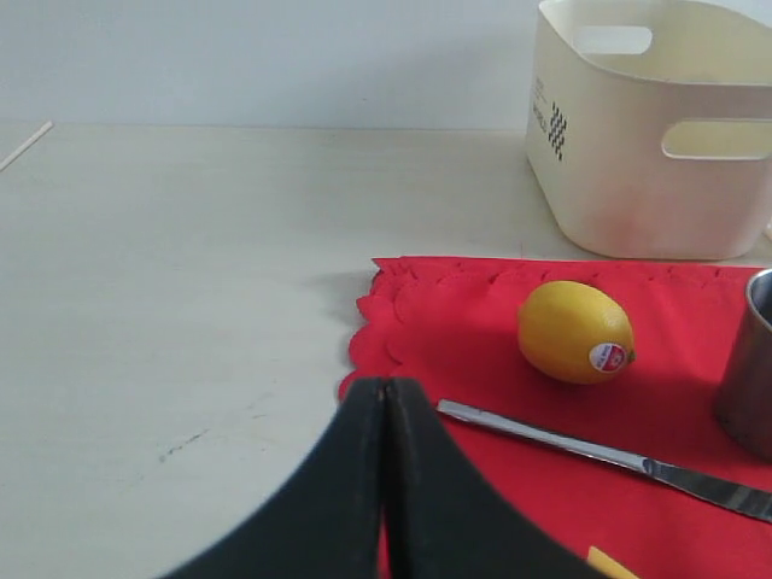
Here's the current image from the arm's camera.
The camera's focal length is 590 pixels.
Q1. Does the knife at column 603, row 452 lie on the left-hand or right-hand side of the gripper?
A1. Right.

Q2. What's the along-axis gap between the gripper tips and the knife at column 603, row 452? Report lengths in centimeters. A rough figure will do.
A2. ~15 cm.

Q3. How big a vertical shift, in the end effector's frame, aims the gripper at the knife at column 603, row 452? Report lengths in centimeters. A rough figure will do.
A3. 13 cm down.

